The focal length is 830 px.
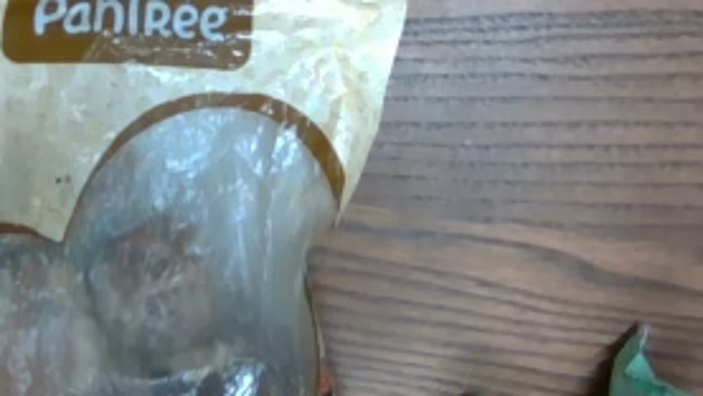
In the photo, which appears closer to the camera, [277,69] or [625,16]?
[277,69]

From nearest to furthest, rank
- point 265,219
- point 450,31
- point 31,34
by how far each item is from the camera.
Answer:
point 31,34
point 265,219
point 450,31

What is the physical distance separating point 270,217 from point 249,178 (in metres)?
0.01

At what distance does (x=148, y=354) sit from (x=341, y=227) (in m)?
0.07

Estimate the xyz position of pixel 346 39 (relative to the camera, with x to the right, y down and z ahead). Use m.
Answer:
(-0.002, -0.045, 0.235)

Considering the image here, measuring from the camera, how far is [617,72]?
0.27 metres

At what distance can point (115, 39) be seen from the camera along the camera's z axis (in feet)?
0.72

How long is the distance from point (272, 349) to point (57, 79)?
3.86 inches

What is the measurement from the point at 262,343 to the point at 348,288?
0.141ft

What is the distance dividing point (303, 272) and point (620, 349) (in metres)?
0.12

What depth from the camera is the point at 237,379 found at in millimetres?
239

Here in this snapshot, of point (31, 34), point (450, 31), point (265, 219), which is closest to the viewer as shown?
point (31, 34)

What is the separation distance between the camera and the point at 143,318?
0.23 meters

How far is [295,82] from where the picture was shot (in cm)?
23.3

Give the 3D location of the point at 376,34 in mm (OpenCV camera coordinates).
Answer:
(7, -47, 237)

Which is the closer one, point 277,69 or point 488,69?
point 277,69

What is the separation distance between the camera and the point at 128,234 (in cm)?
22.8

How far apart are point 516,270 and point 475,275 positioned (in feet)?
0.04

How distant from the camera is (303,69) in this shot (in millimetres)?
233

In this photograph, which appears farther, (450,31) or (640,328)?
(640,328)

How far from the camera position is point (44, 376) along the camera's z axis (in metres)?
0.23

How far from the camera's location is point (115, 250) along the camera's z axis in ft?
0.75

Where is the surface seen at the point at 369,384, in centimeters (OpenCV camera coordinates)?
(0.5, 6.2, 27.9)
